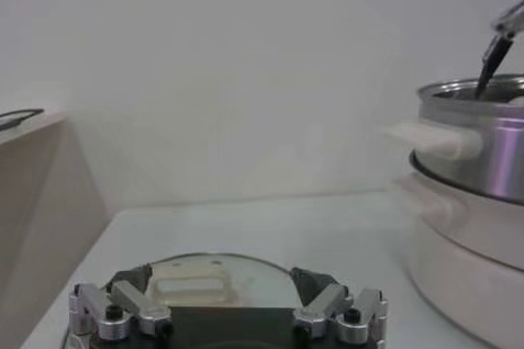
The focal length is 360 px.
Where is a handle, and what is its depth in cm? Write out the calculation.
Location: (447, 142)
Edge pixels: (384, 130), (482, 148)
Size in pixels = √((482 - 384)² + (148 - 130)²) = 100 px
Actual size ≈ 8.1 cm
Depth = focal length × actual size / size in pixels = 360 × 8.1 / 100 = 29.2 cm
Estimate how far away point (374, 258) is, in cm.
47.7
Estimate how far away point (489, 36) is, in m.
0.588
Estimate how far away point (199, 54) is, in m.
0.628
